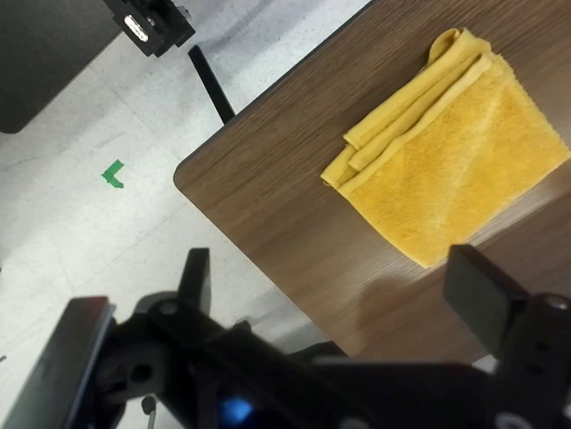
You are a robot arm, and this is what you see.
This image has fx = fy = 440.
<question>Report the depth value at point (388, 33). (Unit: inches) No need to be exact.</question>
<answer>16 inches, roughly.</answer>
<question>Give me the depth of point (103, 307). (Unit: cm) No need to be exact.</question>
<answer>Roughly 11 centimeters.</answer>
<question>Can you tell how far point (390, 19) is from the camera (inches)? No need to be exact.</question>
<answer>About 15 inches.</answer>
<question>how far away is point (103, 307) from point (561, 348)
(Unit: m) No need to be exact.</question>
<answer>They're about 0.10 meters apart.</answer>
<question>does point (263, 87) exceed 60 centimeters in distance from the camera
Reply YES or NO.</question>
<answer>YES</answer>
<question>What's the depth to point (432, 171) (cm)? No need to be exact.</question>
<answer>Roughly 44 centimeters from the viewpoint.</answer>
